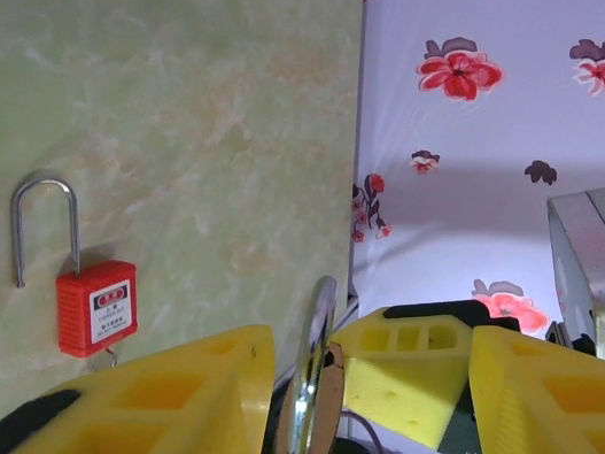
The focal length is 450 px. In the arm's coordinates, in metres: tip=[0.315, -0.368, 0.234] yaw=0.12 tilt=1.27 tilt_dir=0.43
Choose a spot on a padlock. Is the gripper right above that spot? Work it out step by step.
Padlock: pixel (97, 298)
Where the gripper would land: (371, 319)
Error right in the image ≈ 0.091 m (as if seen from straight overhead; perspective puts the point's pixel left of the landing spot)
Error up in the image ≈ -0.073 m (as if seen from straight overhead; perspective puts the point's pixel above the landing spot)
Image right, in the arm's axes = (cos(yaw), sin(yaw)) = (cos(0.12), sin(0.12)) = (0.993, 0.120)
Image up, in the arm's axes = (-sin(yaw), cos(yaw)) = (-0.120, 0.993)
Move = error right × image right + error up × image up = 0.091 × (0.993, 0.120) + (-0.073) × (-0.120, 0.993) = (0.099, -0.062) m
Goal = tip + move = (0.315, -0.368) + (0.099, -0.062) = (0.414, -0.430) m
Length of the move = √(0.099² + (-0.062)²) = 0.117 m
Lined up (within 0.02 m)? 0.117 ≥ 0.02, so no
